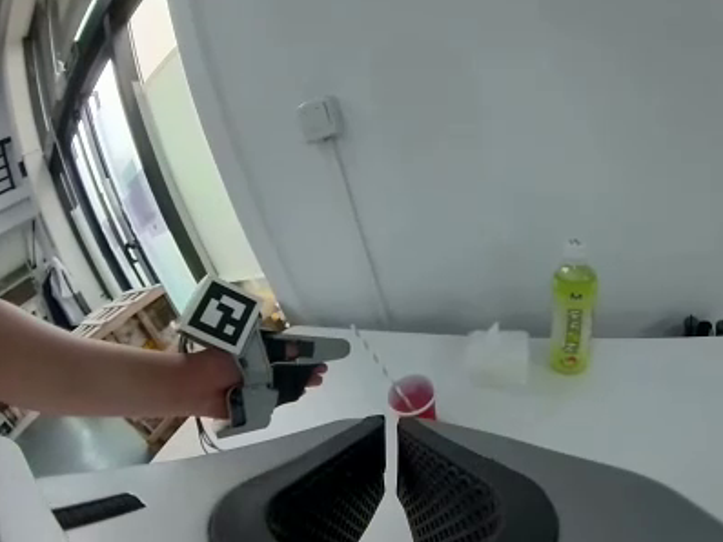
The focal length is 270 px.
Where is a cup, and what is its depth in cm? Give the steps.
Pixel: (412, 395)
Edges: (388, 397), (434, 397)
Apparent size = 434 − 388 = 46 px
Physical size ≈ 6.5 cm
Depth = focal length × physical size ÷ apparent size = 270 × 6.5 ÷ 46 = 38.2 cm
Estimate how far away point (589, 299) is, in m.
0.329
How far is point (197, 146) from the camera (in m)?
1.006
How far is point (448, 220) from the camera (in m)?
0.564
